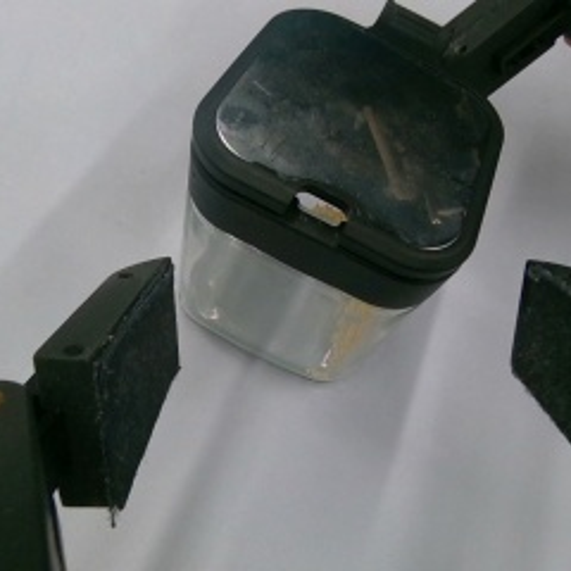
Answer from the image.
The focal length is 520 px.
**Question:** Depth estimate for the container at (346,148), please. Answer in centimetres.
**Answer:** I'd estimate 12.7 centimetres.

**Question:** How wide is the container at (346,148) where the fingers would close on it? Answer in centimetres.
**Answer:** About 7.1 centimetres.

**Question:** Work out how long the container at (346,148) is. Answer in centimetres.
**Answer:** That's around 10.6 centimetres.

